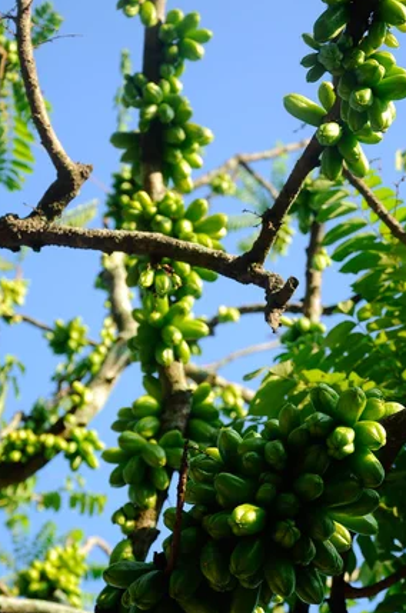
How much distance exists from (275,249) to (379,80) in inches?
175

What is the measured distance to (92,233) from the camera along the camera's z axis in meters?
3.13

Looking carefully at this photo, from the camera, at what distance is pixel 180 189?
490 cm

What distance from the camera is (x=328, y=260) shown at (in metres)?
6.06

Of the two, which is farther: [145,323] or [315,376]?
[145,323]

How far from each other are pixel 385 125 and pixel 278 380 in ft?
3.68

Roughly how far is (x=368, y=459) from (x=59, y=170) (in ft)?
5.78

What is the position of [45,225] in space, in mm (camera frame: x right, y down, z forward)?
(-592, -305, 3161)

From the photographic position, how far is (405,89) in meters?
2.75

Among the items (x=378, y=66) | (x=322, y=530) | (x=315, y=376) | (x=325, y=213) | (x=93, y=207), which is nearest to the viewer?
(x=322, y=530)

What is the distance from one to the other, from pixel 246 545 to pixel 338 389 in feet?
4.02

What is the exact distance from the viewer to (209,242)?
4.20 m

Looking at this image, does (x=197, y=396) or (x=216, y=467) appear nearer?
(x=216, y=467)

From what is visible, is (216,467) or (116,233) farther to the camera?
(116,233)

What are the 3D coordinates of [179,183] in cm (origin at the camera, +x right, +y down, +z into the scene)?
(-14, -70, 487)

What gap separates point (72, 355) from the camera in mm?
6612

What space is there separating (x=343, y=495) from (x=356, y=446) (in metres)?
0.14

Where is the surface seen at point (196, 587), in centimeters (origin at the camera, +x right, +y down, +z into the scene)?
(-2, 76, 223)

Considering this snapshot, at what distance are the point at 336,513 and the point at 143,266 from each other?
1882mm

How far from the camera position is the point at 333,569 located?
2243 mm

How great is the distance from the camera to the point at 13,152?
17.8 ft

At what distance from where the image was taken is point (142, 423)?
3.80 meters

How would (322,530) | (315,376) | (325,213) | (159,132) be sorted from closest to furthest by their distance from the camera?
(322,530) < (315,376) < (325,213) < (159,132)
